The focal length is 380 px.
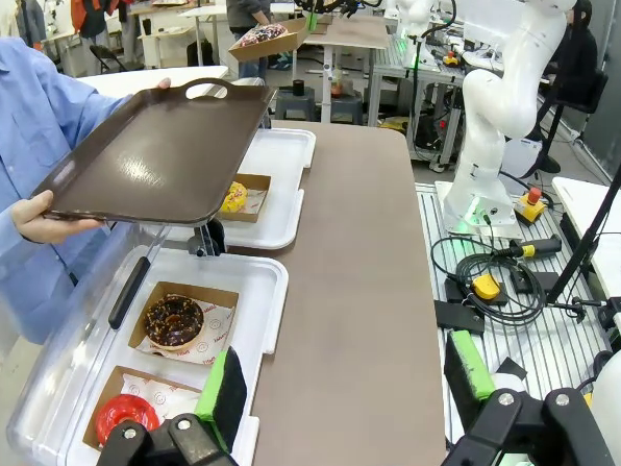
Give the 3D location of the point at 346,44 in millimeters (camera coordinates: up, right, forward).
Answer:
(1031, 196, 1887)

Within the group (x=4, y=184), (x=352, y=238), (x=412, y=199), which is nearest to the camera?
(x=4, y=184)

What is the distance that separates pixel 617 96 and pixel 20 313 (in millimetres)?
3731

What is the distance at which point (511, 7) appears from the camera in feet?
5.608

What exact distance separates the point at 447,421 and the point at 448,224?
1.828 feet

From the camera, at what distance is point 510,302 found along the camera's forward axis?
2.596ft

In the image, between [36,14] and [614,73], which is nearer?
[614,73]

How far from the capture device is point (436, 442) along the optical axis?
43.6 centimetres

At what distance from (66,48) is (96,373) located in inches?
191.81

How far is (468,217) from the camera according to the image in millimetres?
966

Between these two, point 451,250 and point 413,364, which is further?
point 451,250

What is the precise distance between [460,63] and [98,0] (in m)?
3.649

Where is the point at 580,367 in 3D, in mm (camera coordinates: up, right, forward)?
(-299, 605, 653)

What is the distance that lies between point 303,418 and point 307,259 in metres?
0.297

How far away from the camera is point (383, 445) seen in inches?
17.15

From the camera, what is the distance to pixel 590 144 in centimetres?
277.3

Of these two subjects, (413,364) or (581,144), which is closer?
(413,364)

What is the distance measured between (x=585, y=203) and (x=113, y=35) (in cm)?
513.9

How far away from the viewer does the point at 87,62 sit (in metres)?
3.782

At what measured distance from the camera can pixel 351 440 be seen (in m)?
0.442

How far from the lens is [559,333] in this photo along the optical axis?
720 mm

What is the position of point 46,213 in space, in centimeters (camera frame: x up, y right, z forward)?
(2.5, -32.8, 38.9)

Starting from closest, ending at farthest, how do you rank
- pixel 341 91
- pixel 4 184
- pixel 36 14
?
pixel 4 184 → pixel 341 91 → pixel 36 14
